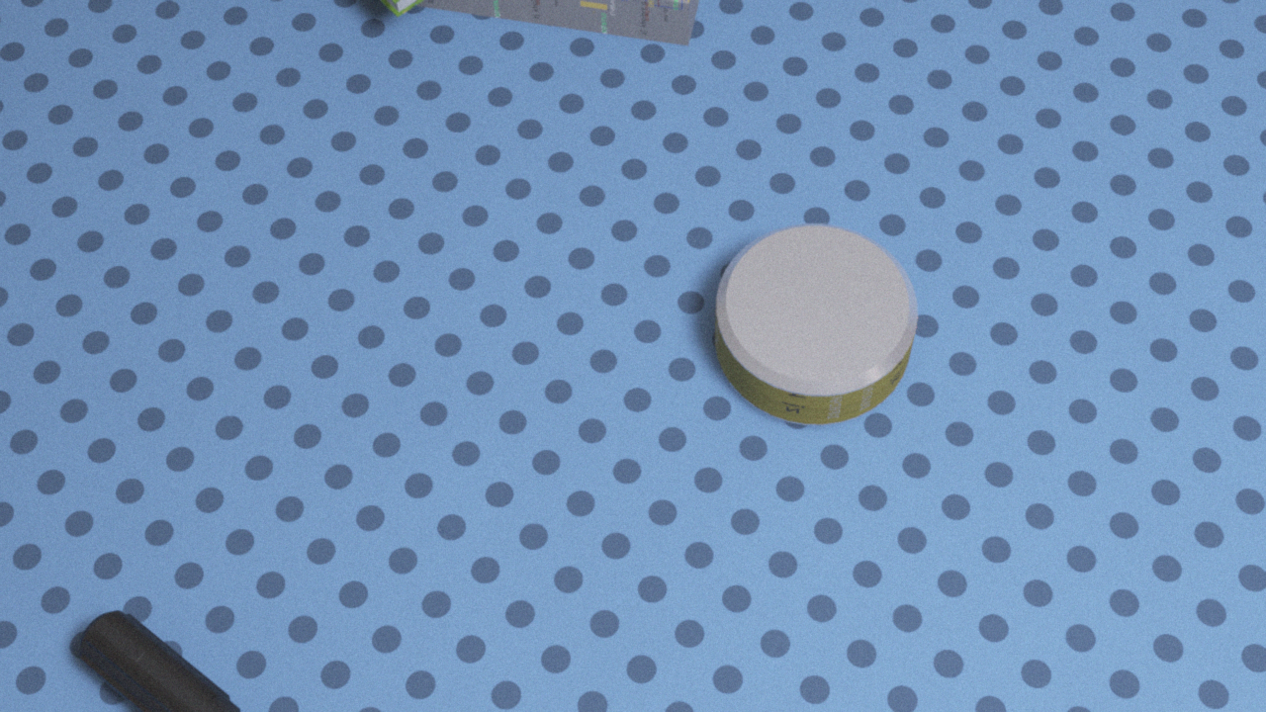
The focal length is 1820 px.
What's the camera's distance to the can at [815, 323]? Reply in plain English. Measured from the camera, the can at [815, 323] is 0.761 m away.
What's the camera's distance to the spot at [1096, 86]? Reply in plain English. Measured from the camera, the spot at [1096, 86] is 0.864 m away.
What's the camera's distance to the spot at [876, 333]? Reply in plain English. Measured from the camera, the spot at [876, 333] is 0.758 m away.
